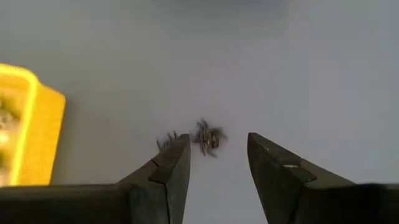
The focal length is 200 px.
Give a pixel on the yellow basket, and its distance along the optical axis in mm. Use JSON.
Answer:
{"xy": [25, 124], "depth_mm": 115}

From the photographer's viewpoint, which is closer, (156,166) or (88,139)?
(156,166)

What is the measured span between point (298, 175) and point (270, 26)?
0.17 metres

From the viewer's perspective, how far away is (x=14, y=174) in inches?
4.53

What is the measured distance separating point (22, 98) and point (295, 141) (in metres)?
0.24

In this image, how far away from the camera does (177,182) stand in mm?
74

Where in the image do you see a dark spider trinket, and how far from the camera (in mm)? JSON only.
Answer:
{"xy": [209, 138], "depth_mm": 182}

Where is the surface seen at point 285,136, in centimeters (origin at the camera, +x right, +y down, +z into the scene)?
(8.1, 2.2, 18.9)

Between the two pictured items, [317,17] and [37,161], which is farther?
[317,17]

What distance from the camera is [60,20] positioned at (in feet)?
0.58

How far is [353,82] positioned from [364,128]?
0.05m

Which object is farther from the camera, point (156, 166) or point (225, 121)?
point (225, 121)

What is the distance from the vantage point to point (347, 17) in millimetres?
196

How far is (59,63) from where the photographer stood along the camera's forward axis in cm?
17.5

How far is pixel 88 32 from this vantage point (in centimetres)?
17.7

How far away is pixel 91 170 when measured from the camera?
0.17 meters

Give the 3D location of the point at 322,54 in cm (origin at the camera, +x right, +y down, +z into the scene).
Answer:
(12.0, -5.5, 19.4)

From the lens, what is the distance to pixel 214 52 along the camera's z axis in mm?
186

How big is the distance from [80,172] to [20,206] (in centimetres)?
16.0
